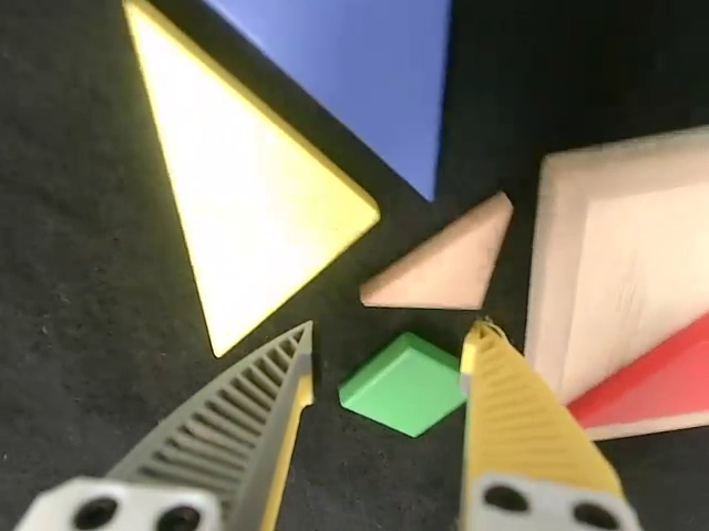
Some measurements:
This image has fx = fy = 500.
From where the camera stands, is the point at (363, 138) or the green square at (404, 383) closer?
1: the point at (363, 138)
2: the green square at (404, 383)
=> 1: the point at (363, 138)
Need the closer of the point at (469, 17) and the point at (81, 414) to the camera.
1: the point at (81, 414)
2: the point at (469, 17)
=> 2: the point at (469, 17)
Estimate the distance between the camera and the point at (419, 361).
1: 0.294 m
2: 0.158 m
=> 2: 0.158 m
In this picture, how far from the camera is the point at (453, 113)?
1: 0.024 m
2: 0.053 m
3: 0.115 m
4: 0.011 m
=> 3: 0.115 m
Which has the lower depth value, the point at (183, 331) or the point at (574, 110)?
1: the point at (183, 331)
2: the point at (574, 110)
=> 2: the point at (574, 110)
